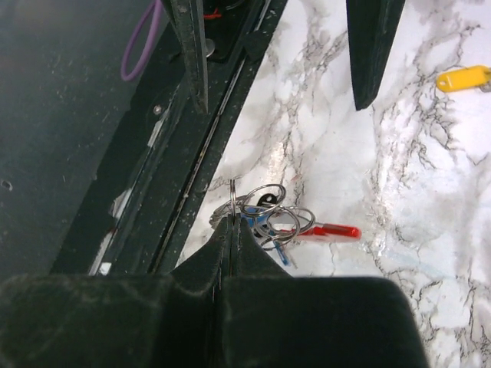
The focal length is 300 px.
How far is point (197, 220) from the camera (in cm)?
33.8
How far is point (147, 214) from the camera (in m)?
0.357
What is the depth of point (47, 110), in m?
0.436
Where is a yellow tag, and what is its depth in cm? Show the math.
Pixel: (471, 77)
Edges: (461, 69), (465, 88)
Size in pixels = sqrt((465 - 461)^2 + (88 - 69)^2) = 19 px
True size: about 2.1 cm
Depth = focal length * true size / size in pixels = 300 * 2.1 / 19 = 33.2 cm
